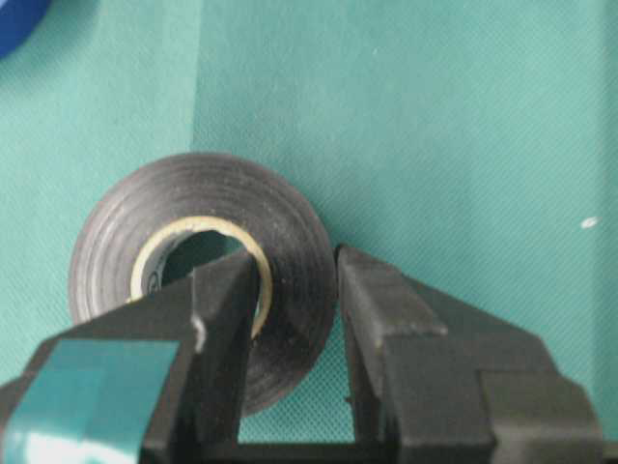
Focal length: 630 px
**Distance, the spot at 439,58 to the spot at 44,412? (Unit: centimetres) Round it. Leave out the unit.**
16

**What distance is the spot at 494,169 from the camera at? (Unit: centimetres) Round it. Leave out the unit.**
19

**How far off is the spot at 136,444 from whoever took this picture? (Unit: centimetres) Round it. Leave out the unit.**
8

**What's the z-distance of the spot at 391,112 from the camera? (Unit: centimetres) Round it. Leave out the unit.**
19

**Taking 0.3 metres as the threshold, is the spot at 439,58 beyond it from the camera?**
No

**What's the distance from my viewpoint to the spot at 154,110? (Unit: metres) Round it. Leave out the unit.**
0.19

